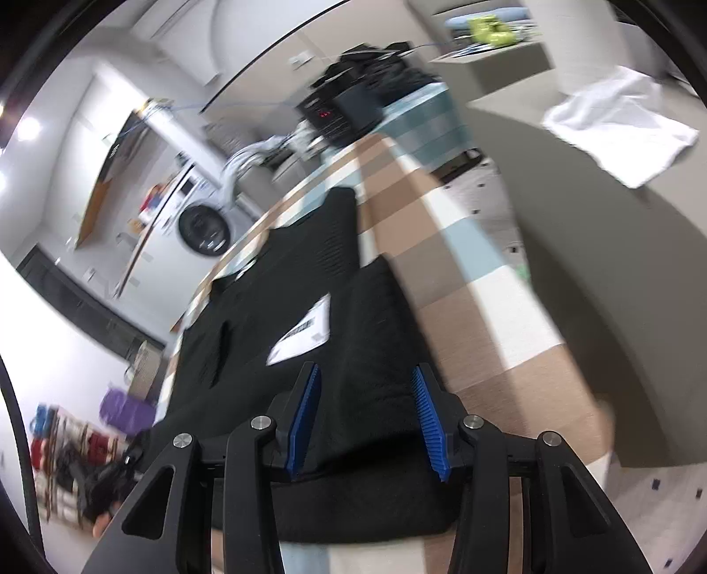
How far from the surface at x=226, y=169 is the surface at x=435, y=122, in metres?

1.264

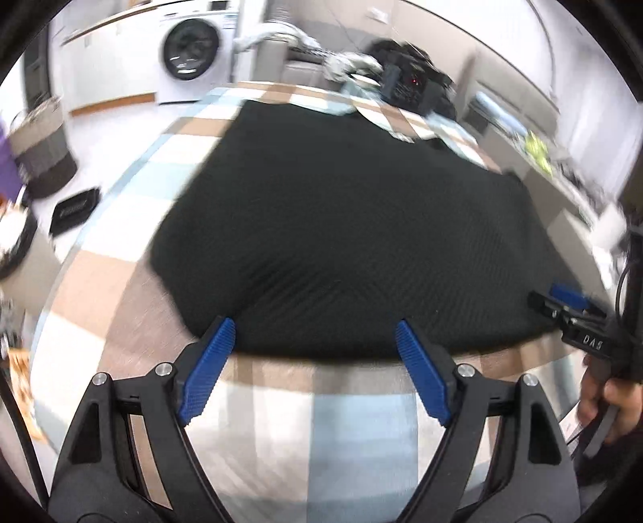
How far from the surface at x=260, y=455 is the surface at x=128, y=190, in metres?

0.250

